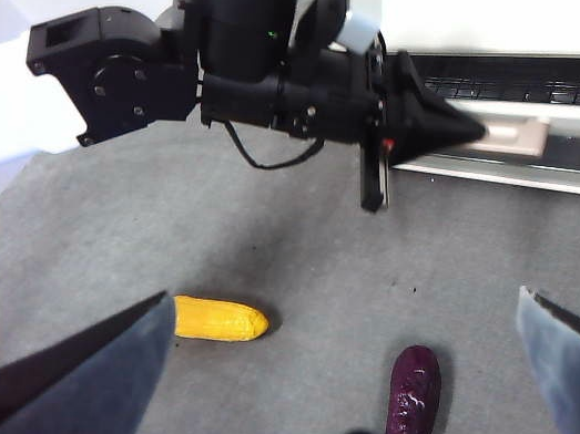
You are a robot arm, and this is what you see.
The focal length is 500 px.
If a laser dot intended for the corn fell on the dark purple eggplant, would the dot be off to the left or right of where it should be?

Right.

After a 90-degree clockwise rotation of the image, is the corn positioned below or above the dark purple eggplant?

Above.

